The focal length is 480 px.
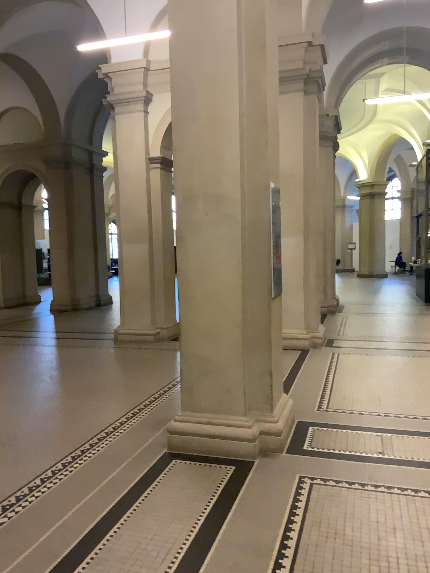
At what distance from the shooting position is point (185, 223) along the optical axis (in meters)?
3.67

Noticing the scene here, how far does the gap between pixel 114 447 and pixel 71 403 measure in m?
1.22

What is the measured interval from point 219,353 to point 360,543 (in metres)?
1.62

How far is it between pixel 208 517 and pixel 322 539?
2.15 feet

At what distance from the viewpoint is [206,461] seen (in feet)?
11.5

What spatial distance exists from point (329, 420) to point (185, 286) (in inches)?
69.3

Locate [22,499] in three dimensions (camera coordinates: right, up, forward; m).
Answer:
(-1.21, -1.38, 3.00)

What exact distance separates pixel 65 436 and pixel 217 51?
329cm

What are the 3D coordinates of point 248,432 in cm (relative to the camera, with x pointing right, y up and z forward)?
(26, -115, 361)

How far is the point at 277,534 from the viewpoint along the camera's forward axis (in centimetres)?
259

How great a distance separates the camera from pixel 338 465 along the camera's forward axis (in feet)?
11.1

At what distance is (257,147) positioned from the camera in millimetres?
3623

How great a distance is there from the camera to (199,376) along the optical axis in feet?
12.3

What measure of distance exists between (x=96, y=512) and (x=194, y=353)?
1.33m

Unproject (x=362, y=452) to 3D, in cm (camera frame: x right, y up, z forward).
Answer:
(112, -129, 357)

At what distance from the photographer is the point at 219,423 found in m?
3.71

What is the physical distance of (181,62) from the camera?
3635 millimetres

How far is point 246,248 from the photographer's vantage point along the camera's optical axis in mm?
3658
